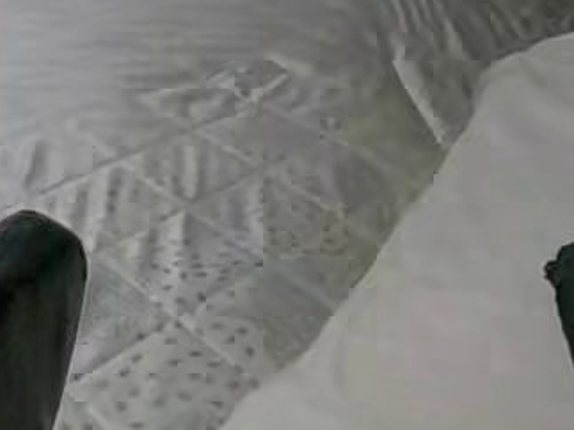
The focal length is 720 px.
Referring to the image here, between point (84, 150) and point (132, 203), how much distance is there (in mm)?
97

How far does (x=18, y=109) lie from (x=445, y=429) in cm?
57.4

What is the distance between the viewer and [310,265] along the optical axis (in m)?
0.605

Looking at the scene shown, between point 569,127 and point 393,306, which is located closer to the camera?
point 393,306

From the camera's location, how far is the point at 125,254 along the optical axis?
593mm

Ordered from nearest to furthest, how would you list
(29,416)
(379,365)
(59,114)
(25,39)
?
(29,416), (379,365), (59,114), (25,39)

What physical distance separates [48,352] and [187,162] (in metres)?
0.618

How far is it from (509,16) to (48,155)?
66.6cm

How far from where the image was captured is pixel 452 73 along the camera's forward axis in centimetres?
88.2

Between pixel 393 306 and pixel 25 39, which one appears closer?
pixel 393 306

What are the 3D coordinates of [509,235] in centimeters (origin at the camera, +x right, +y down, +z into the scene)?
(13.3, 1.3, 44.1)

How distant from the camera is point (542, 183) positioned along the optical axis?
47.6cm

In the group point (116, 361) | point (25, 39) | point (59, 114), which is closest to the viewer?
point (116, 361)

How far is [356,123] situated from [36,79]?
1.164ft

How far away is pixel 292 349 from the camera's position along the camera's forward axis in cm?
53.6

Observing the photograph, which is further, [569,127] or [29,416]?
[569,127]

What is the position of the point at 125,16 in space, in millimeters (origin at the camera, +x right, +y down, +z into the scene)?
(-209, -253, 925)

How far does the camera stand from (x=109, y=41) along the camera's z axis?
0.869m

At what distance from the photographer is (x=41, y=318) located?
82 mm

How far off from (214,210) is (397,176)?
18.8 cm

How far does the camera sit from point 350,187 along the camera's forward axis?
2.272 ft

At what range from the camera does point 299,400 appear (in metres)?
0.404

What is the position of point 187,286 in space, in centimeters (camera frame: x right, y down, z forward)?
(-8.0, 5.8, 57.3)
